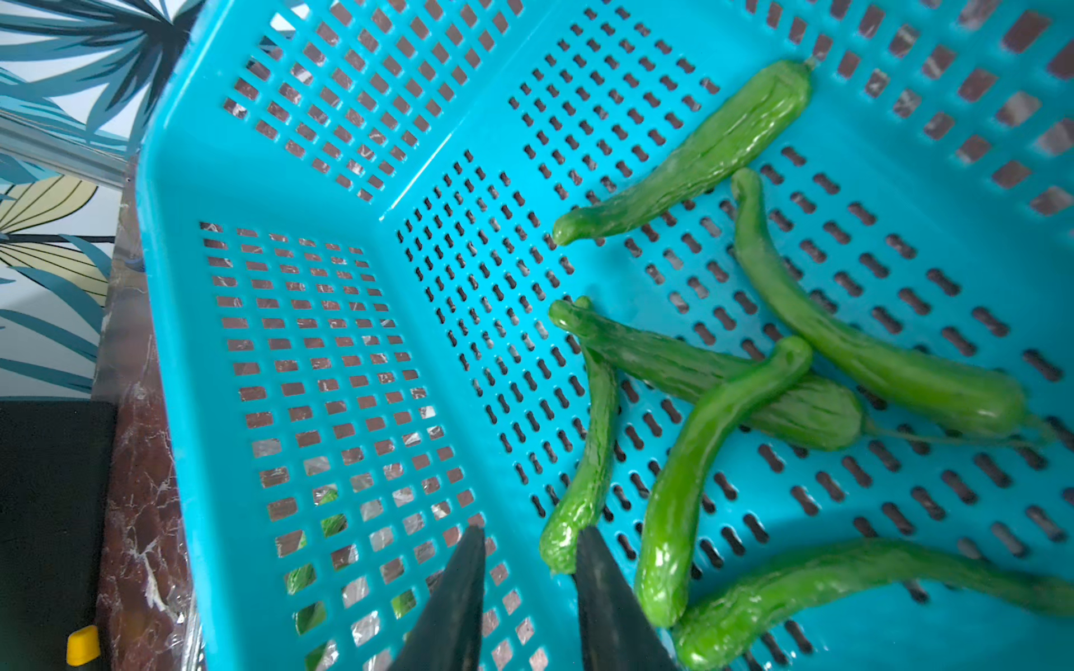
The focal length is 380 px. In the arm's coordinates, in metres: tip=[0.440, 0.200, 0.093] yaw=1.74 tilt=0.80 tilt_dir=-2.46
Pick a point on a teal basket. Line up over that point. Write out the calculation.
Teal basket: at (375, 147)
Where the gripper would land: (596, 502)
Error right in the picture ≈ -0.116 m
Error up in the picture ≈ 0.168 m
Picture right, in the arm's axes = (cos(yaw), sin(yaw)) = (cos(1.74), sin(1.74)) = (-0.168, 0.986)
Picture up, in the arm's axes = (-sin(yaw), cos(yaw)) = (-0.986, -0.168)
Move = error right * picture right + error up * picture up = -0.116 * (-0.168, 0.986) + 0.168 * (-0.986, -0.168) = (-0.146, -0.143) m
Goal = tip + move = (0.440, 0.200) + (-0.146, -0.143) = (0.294, 0.057) m
Distance to move = sqrt((-0.146)^2 + (-0.143)^2) = 0.204 m
Lined up before the move (within 0.02 m)? 0.204 >= 0.02, so no
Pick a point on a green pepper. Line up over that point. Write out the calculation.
Green pepper: at (733, 136)
Where the gripper would land: (596, 502)
Error right in the picture ≈ 0.058 m
Error up in the picture ≈ 0.125 m
Picture right, in the arm's axes = (cos(yaw), sin(yaw)) = (cos(1.74), sin(1.74)) = (-0.168, 0.986)
Picture up, in the arm's axes = (-sin(yaw), cos(yaw)) = (-0.986, -0.168)
Move = error right * picture right + error up * picture up = 0.058 * (-0.168, 0.986) + 0.125 * (-0.986, -0.168) = (-0.133, 0.036) m
Goal = tip + move = (0.440, 0.200) + (-0.133, 0.036) = (0.307, 0.236) m
Distance to move = sqrt((-0.133)^2 + 0.036^2) = 0.138 m
Lined up before the move (within 0.02 m)? 0.138 >= 0.02, so no
